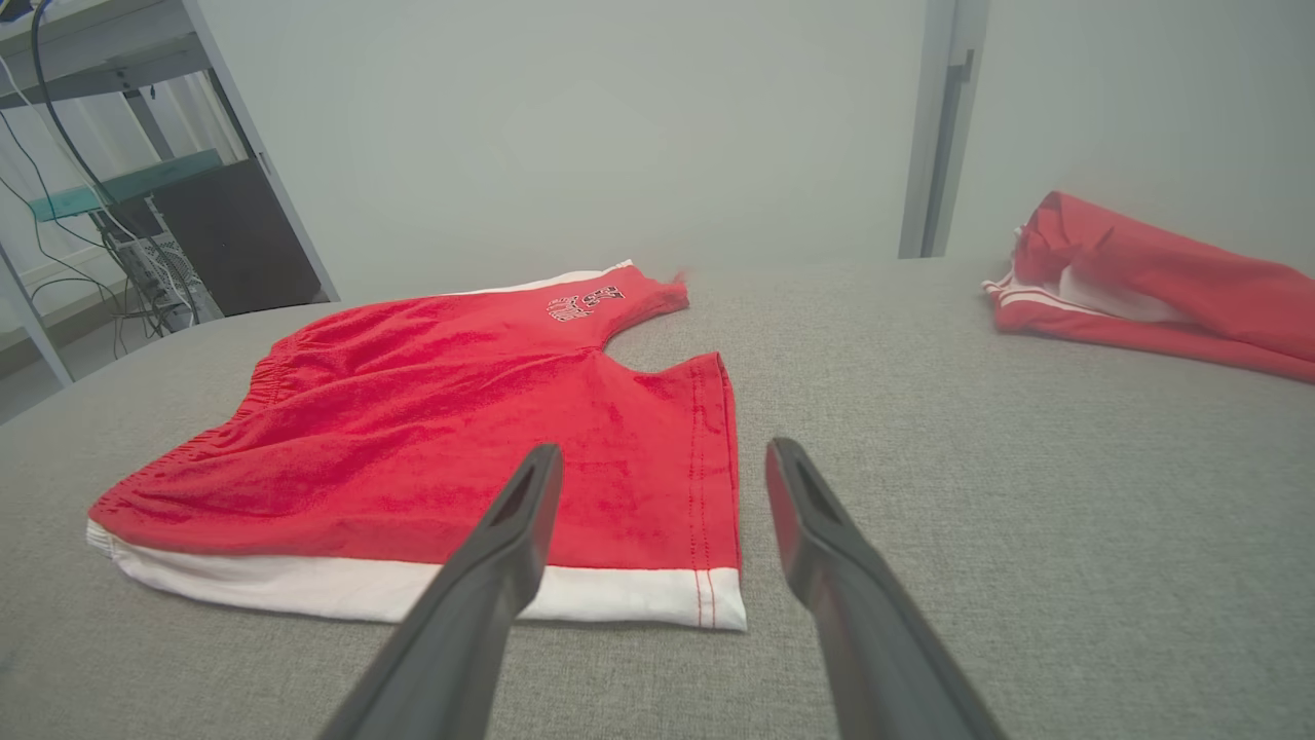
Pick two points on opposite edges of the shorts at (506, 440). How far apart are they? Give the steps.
Physical span ≈ 28.0 cm
Edge pixels: (200, 434), (736, 446)
Span in the image = sqrt((736 - 200)^2 + (446 - 434)^2) = 536 px
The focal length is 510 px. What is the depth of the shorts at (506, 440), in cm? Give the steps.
Depth = focal length * physical span / span in the image = 510 * 28.0 / 536 = 26.6 cm
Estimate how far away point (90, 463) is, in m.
0.325
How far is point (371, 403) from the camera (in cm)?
28.7
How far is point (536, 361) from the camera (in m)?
0.308
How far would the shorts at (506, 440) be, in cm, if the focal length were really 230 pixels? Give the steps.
Depth = focal length * physical span / span in the image = 230 * 28.0 / 536 = 12.0 cm
